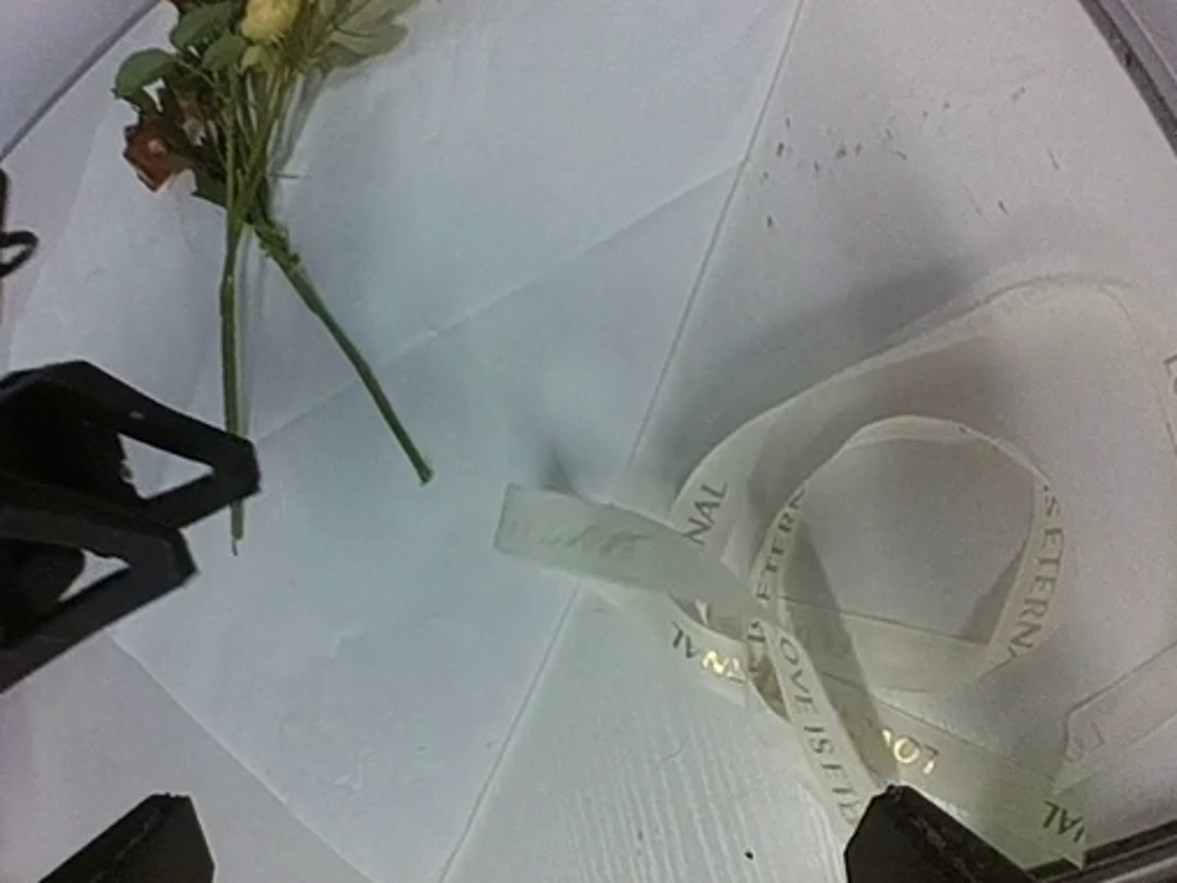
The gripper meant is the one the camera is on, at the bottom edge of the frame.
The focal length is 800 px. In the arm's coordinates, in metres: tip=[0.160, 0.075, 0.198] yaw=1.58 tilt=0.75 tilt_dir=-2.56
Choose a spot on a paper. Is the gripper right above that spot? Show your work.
Paper: pixel (506, 195)
Going straight down, the gripper lands at: (788, 656)
Gap right in the image ≈ -0.116 m
Gap up in the image ≈ 0.205 m
Image right, in the arm's axes = (cos(yaw), sin(yaw)) = (cos(1.58), sin(1.58)) = (-0.009, 1.000)
Image up, in the arm's axes = (-sin(yaw), cos(yaw)) = (-1.000, -0.009)
Move = gap right * image right + gap up * image up = -0.116 * (-0.009, 1.000) + 0.205 * (-1.000, -0.009) = (-0.204, -0.118) m
Goal = tip + move = (0.160, 0.075) + (-0.204, -0.118) = (-0.044, -0.043) m
Length of the move = sqrt((-0.204)^2 + (-0.118)^2) = 0.236 m
Lined up (within 0.02 m)? 0.236 >= 0.02, so no
